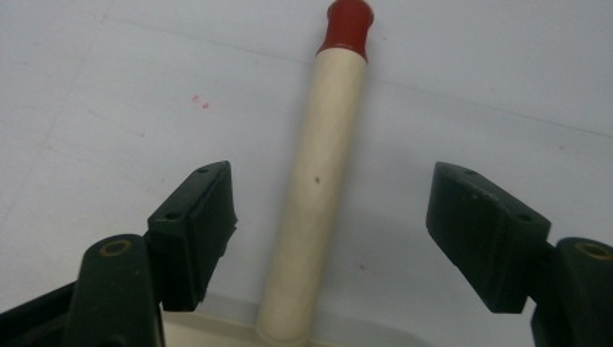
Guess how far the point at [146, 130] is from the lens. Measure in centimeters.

Approximately 14.5cm.

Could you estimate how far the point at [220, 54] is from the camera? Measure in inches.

Approximately 6.1in.

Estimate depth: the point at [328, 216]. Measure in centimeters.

Approximately 12.7cm.

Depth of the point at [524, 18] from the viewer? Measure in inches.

Approximately 6.3in.

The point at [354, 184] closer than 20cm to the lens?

Yes.

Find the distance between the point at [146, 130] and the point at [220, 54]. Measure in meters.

Approximately 0.051m.

